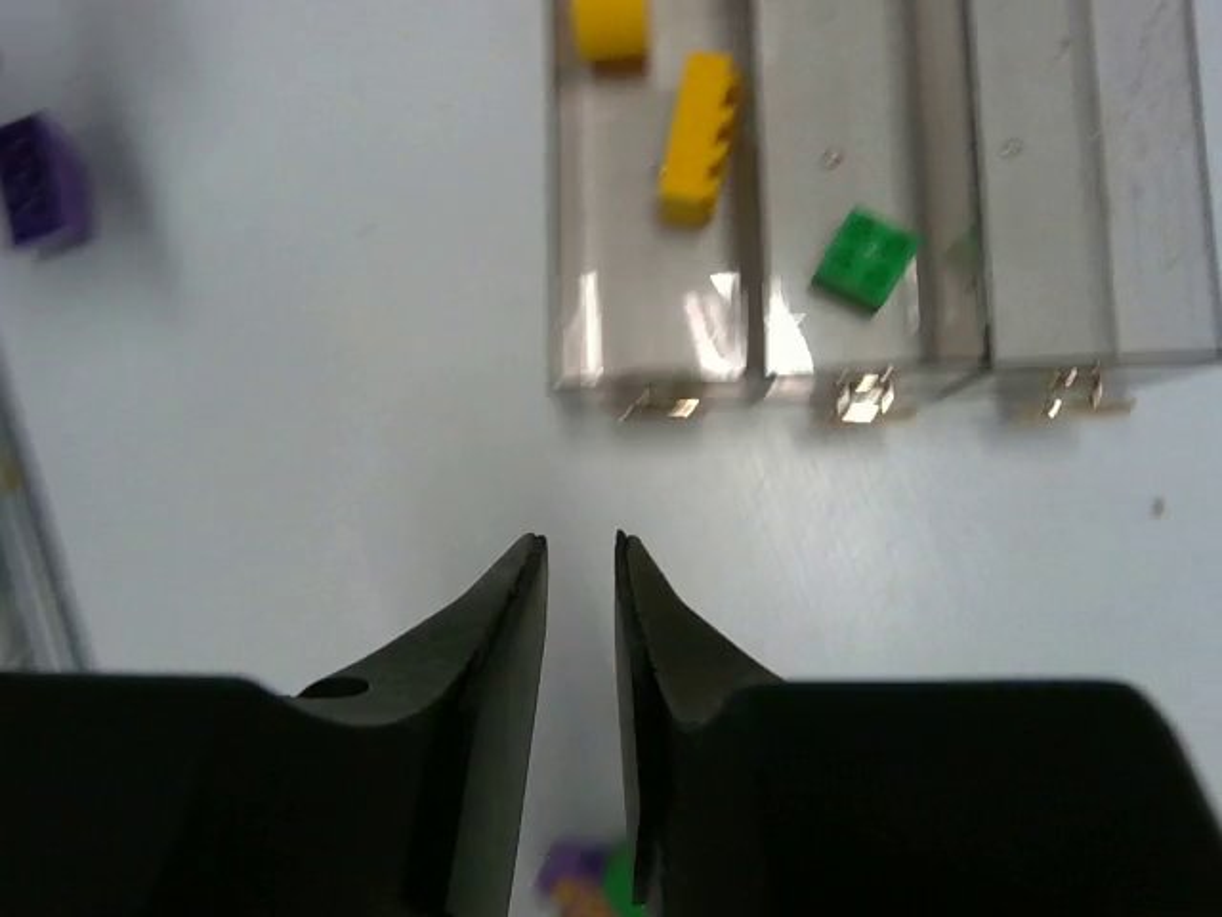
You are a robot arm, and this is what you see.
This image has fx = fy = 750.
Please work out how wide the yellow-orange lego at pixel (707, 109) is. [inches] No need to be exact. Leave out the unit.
1
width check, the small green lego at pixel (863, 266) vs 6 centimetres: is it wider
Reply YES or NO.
NO
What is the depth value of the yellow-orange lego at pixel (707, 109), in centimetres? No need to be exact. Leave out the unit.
31
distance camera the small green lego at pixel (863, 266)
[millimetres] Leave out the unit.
310
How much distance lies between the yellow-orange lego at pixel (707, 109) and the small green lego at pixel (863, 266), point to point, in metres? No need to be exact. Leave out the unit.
0.09
